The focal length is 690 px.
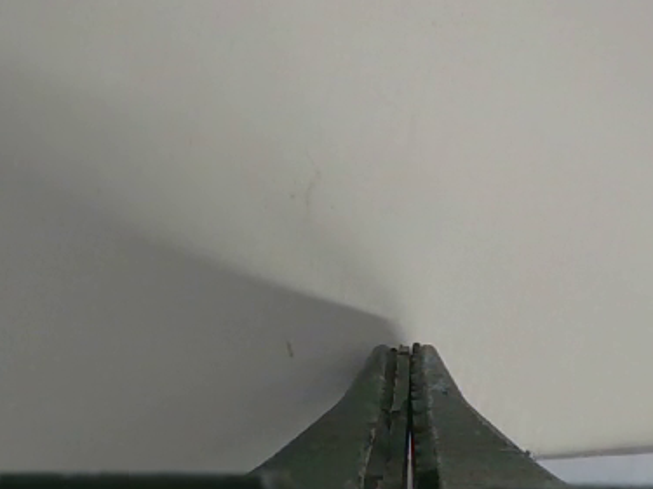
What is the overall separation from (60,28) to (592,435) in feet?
0.55

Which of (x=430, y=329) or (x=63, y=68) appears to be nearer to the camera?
(x=63, y=68)

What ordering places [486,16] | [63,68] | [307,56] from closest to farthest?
[63,68] < [307,56] < [486,16]

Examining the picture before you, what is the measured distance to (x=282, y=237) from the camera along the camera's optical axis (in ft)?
0.46

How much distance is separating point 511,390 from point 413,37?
0.09 m

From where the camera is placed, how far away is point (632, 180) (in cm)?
19.1

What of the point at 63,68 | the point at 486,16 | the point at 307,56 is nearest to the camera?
the point at 63,68

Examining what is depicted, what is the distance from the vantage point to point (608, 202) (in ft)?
0.61

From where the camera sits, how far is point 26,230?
0.388 feet

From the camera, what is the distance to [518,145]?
0.553 feet

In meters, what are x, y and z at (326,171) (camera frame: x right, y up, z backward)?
(0.000, 0.015, -0.144)

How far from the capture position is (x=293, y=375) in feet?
0.47

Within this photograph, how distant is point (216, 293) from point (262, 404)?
25mm

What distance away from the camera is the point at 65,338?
122 mm

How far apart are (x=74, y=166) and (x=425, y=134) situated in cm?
7.4

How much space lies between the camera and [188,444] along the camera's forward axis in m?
0.13

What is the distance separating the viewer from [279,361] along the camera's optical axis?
0.14 metres

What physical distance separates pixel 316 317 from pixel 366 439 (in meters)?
0.06

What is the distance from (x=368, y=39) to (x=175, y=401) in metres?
0.08

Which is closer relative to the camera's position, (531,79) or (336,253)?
(336,253)

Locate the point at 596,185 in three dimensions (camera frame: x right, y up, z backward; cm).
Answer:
(7.5, 1.7, -18.3)

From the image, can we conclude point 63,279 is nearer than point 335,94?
Yes

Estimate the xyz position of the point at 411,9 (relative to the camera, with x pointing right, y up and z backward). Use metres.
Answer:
(0.019, 0.052, -0.151)
